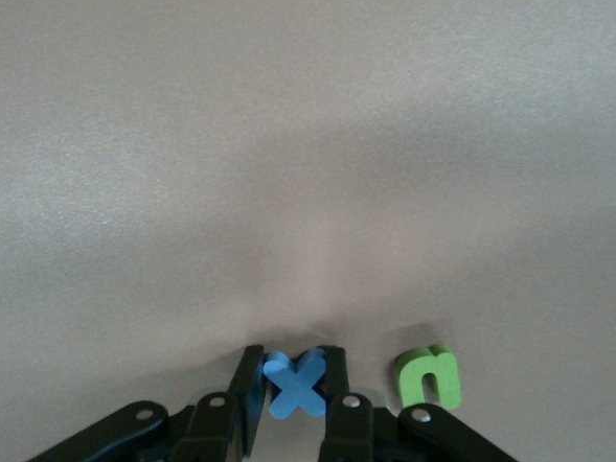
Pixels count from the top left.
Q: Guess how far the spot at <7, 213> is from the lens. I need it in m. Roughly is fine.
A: ~0.15 metres
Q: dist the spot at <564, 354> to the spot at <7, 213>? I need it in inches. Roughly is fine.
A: ~9 inches
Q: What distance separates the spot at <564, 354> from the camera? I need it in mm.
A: ~162 millimetres
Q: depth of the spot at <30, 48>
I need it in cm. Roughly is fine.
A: ~14 centimetres
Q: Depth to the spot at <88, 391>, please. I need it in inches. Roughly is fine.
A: ~6 inches
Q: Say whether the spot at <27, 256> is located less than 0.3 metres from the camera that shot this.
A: yes
